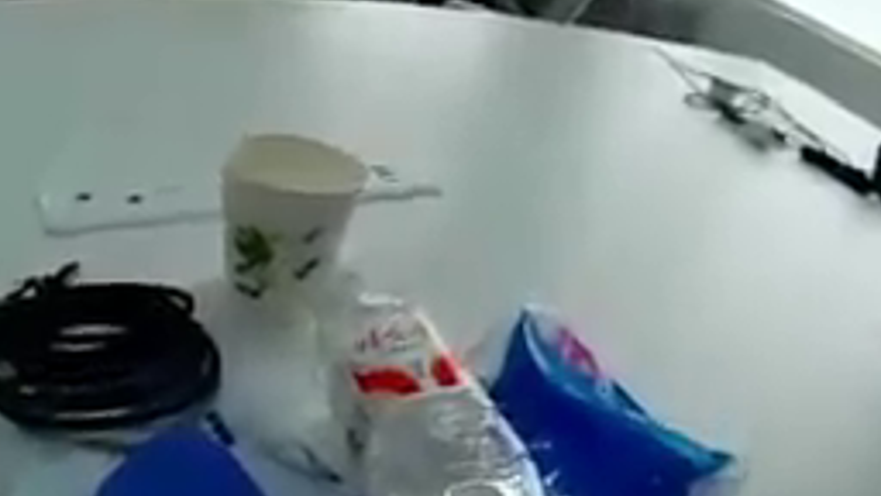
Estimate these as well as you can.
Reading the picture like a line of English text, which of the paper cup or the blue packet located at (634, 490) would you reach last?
the blue packet
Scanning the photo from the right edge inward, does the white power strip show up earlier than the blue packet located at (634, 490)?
no
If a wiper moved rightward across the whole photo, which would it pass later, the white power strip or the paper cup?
the paper cup
